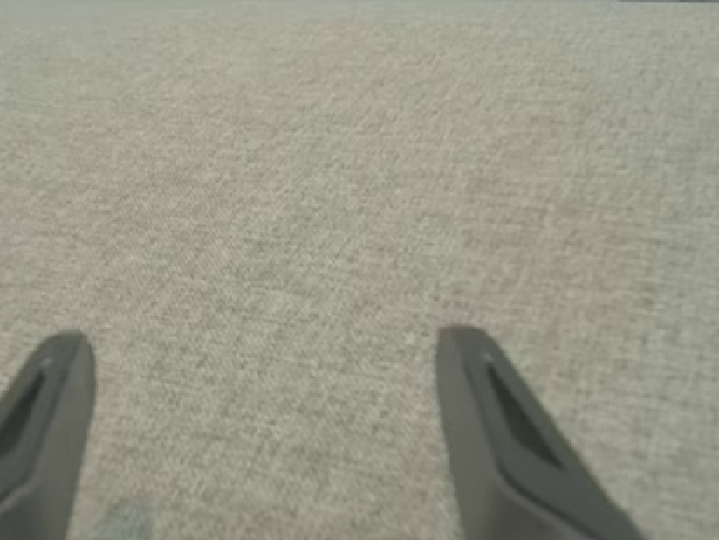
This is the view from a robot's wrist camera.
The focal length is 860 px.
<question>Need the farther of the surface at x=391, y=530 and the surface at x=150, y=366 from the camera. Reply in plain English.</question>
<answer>Between the surface at x=391, y=530 and the surface at x=150, y=366, the greater distance from the camera belongs to the surface at x=150, y=366.</answer>
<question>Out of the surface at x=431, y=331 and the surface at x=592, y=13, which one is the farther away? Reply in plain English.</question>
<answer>Of the surface at x=431, y=331 and the surface at x=592, y=13, the one with the larger depth is the surface at x=592, y=13.</answer>
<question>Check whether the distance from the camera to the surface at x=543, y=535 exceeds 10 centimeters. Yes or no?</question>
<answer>No.</answer>
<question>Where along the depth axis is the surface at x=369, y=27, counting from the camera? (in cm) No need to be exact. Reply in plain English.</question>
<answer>The camera depth at the surface at x=369, y=27 is 26 centimeters.</answer>
